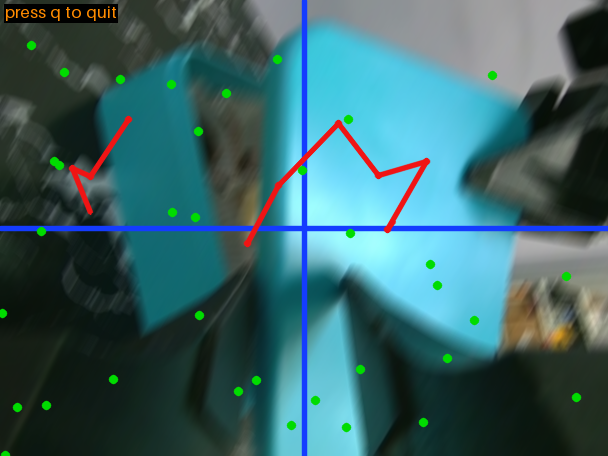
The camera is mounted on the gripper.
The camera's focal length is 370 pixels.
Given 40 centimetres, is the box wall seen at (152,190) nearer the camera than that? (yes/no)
Yes.

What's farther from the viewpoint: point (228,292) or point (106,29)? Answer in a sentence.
Point (106,29) is farther.

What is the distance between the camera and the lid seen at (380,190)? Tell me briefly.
Close to 16.2 centimetres.

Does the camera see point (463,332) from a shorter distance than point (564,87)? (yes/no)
Yes.

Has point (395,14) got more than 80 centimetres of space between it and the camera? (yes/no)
No.

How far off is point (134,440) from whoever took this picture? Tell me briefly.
Looks like 5.3 centimetres.

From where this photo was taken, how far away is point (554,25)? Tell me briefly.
Estimated at 37.5 centimetres.

